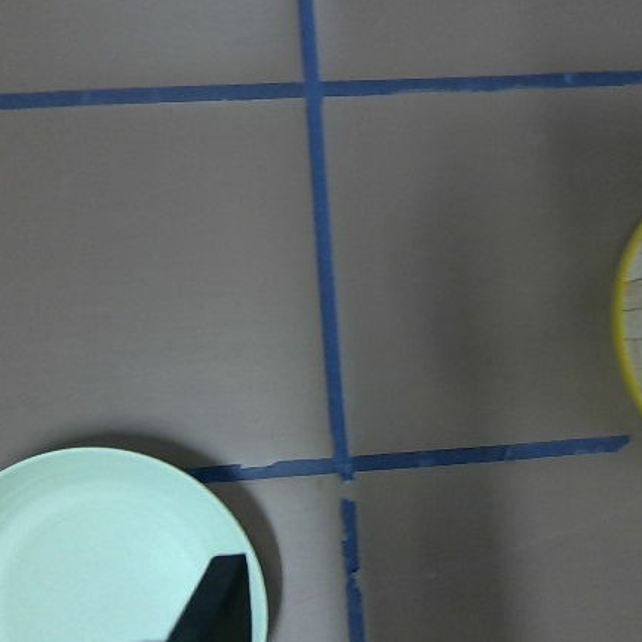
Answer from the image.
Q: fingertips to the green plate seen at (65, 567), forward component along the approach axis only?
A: 0.246 m
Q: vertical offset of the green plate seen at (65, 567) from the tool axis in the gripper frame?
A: Down by 0.120 m
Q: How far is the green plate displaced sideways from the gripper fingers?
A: Left by 0.220 m
